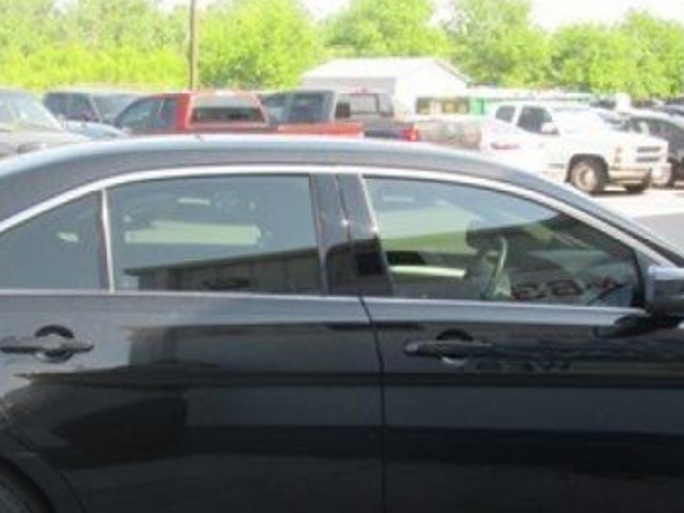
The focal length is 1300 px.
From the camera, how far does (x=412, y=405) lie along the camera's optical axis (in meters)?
3.93

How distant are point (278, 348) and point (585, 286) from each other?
1.03 metres

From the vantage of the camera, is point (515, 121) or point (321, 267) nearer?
point (321, 267)

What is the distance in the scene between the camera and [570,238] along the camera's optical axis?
423 centimetres

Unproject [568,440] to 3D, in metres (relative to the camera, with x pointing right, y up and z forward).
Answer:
(0.70, -0.57, 4.03)

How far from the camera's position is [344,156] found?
418 centimetres

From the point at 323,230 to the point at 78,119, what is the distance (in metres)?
20.9

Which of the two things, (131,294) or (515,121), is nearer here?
(131,294)

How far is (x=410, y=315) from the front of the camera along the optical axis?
3.98m

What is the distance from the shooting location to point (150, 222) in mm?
4004

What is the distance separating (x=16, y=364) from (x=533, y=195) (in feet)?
5.60

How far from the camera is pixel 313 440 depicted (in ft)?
12.8

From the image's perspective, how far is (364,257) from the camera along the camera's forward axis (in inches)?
160

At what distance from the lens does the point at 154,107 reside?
20049mm

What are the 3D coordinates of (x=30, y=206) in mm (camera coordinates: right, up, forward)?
(-940, 148, 3939)

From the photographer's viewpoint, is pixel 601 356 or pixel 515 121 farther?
pixel 515 121

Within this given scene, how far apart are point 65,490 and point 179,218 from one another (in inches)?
35.3

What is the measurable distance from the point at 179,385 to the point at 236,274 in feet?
1.29

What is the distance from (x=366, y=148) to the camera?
168 inches

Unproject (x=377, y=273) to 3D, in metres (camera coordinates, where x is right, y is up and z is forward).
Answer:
(0.11, -0.05, 4.05)

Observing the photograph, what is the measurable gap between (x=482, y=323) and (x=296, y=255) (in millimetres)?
610
